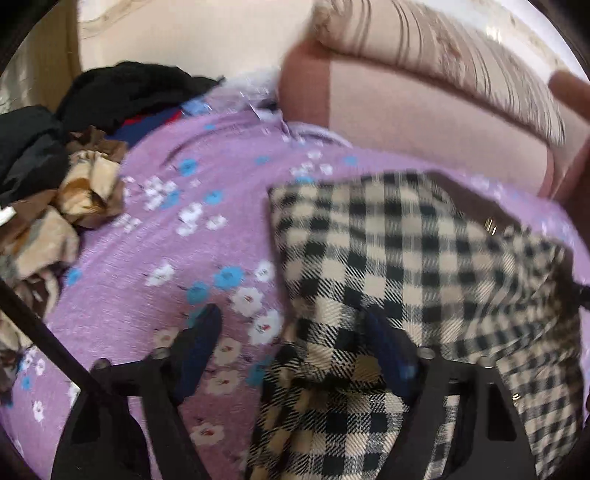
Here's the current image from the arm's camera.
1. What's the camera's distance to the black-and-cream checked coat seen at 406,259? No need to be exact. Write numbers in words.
fifteen centimetres
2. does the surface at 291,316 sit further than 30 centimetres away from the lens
no
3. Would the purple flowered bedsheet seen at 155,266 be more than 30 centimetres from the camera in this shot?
no
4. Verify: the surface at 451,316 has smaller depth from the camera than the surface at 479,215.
yes
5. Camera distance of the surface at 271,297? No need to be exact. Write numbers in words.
seventeen centimetres
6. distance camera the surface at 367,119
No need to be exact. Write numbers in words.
thirty-six centimetres
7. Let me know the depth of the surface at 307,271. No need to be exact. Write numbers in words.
fourteen centimetres
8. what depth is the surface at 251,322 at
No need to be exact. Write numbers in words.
sixteen centimetres
